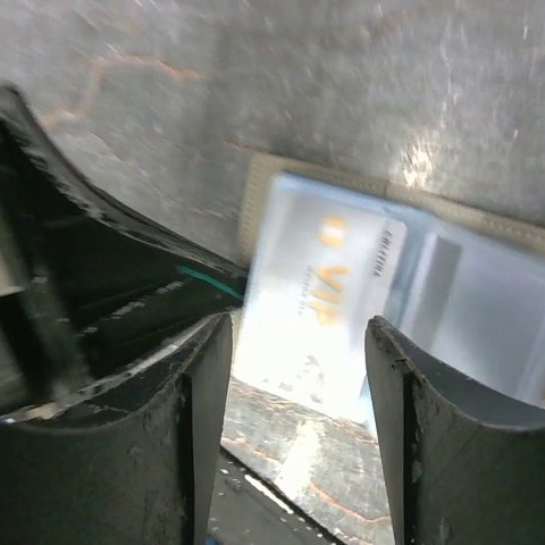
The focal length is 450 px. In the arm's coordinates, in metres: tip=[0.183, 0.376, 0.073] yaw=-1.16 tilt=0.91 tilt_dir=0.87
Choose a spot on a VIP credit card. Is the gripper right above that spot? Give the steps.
VIP credit card: pixel (326, 260)
Going straight down, the gripper lands at: (342, 309)
Gap right in the picture ≈ -0.006 m
Gap up in the picture ≈ 0.020 m
Picture right, in the arm's axes = (cos(yaw), sin(yaw)) = (cos(-1.16), sin(-1.16)) = (0.399, -0.917)
Picture up, in the arm's axes = (-sin(yaw), cos(yaw)) = (0.917, 0.399)
Move = gap right × picture right + gap up × picture up = -0.006 × (0.399, -0.917) + 0.020 × (0.917, 0.399) = (0.016, 0.013) m
Goal = tip + move = (0.183, 0.376) + (0.016, 0.013) = (0.199, 0.389) m
Length of the move = √(0.016² + 0.013²) = 0.021 m
Lined up (within 0.02 m)? 0.021 ≥ 0.02, so no
